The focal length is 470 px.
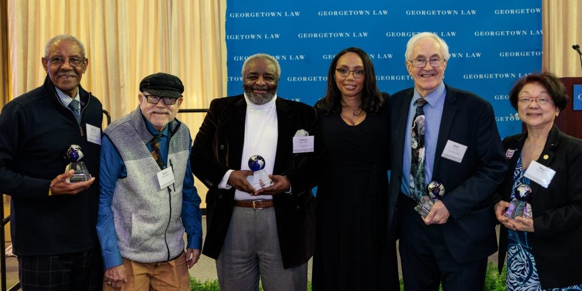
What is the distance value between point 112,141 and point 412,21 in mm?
4834

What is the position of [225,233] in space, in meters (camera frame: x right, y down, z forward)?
(-0.35, 0.47, 2.52)

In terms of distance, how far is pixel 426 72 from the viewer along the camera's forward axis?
2.59 metres

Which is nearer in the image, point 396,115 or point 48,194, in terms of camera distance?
point 48,194

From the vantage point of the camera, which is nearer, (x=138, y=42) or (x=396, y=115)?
(x=396, y=115)

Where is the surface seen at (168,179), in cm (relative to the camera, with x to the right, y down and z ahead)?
(-63, 17, 240)

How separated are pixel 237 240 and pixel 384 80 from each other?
167 inches

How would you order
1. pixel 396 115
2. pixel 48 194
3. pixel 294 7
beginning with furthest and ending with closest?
pixel 294 7, pixel 396 115, pixel 48 194

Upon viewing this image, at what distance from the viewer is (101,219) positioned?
2.34m

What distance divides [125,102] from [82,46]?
4.17 metres

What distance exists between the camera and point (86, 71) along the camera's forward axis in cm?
646

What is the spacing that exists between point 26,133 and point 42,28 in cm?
496

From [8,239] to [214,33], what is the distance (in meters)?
3.51

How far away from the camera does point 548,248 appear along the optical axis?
2.36 meters

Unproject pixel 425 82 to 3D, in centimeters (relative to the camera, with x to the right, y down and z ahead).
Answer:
(74, -35, 258)

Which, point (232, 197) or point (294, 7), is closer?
point (232, 197)

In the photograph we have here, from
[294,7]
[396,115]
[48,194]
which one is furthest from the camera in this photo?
[294,7]

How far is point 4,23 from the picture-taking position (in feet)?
25.1

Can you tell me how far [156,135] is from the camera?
2.43 m

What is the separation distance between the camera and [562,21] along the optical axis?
6160 mm

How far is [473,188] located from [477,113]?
405 millimetres

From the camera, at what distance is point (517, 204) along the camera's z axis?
238cm

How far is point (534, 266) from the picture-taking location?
2.39 meters
